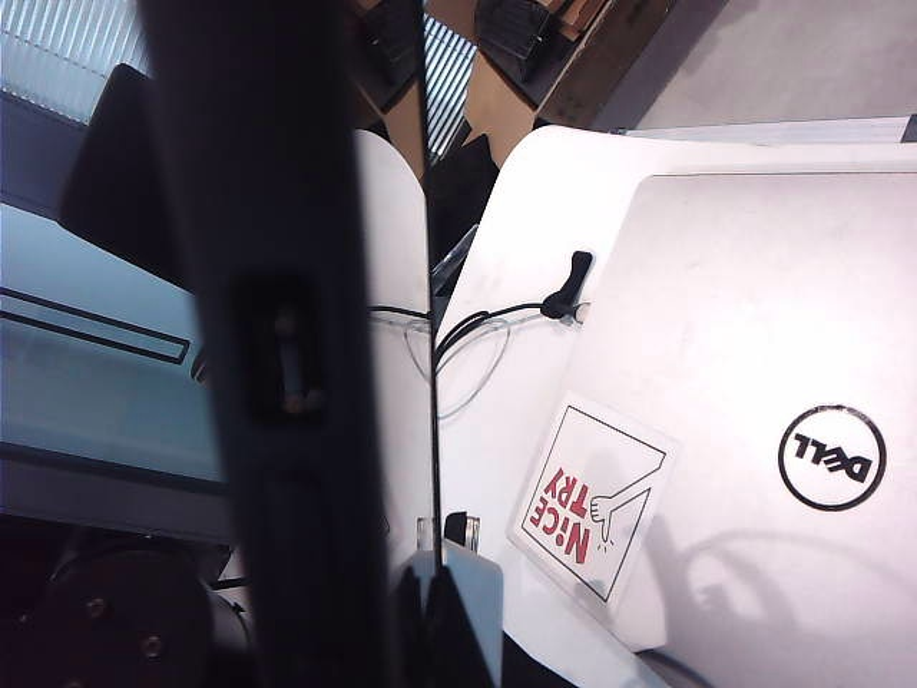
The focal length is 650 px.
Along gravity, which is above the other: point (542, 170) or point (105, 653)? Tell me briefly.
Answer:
It's point (105, 653).
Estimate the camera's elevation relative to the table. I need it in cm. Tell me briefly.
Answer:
It's 23.1 cm up.
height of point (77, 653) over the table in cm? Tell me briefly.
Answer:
It's 21.3 cm up.
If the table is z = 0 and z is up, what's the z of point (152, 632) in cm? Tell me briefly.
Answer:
It's 19.4 cm up.
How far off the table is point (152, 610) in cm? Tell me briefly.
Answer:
It's 19.6 cm up.
